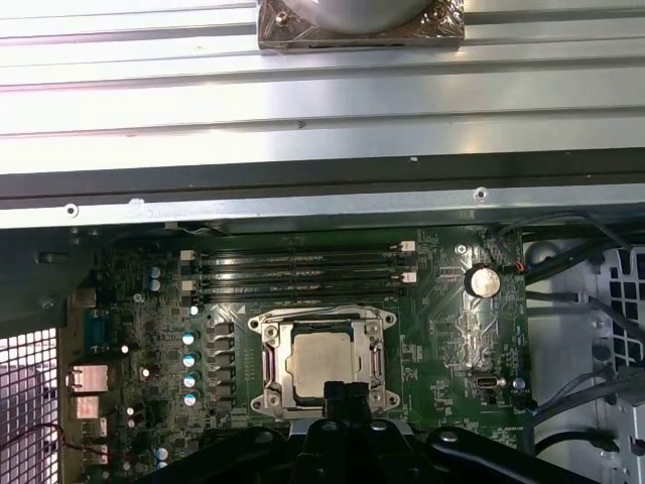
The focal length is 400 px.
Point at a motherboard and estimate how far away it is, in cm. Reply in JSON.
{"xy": [218, 335], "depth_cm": 27.5}
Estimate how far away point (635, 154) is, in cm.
13.1
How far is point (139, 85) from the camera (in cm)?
31.8
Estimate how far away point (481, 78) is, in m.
0.312
